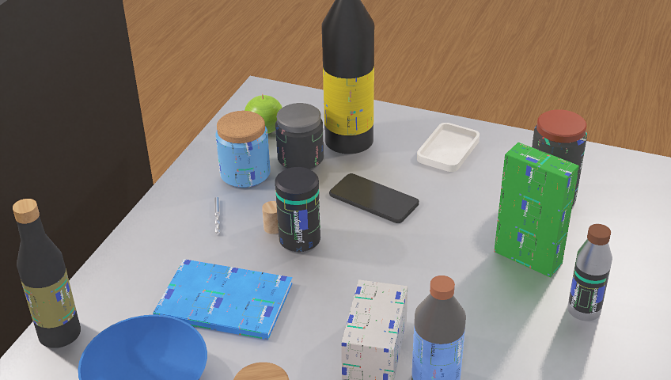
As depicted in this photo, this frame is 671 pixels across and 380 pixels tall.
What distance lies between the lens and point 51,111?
179.9 centimetres

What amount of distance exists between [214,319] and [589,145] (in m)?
0.760

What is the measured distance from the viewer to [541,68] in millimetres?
3171

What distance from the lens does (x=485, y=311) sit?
54.60 inches

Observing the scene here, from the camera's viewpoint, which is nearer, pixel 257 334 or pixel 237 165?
pixel 257 334

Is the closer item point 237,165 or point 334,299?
point 334,299

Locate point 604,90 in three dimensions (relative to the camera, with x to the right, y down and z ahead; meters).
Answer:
(0.858, -0.316, 3.056)

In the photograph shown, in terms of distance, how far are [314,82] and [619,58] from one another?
102.7 centimetres

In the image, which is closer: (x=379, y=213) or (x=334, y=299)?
(x=334, y=299)

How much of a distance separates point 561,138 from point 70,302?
763 mm

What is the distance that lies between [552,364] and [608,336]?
3.93 inches

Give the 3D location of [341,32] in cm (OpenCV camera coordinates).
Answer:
(1.0, -25.6, 155.9)

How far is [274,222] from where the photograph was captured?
151.8 cm

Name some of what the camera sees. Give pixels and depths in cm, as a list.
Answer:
- cylinder [270, 217]: 151.1 cm
- bottle [44, 280]: 126.9 cm

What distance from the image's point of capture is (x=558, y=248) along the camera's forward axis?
141.7cm

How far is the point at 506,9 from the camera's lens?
3.503 metres

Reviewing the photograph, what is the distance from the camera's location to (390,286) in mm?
1328

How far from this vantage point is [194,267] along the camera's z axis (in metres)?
1.453
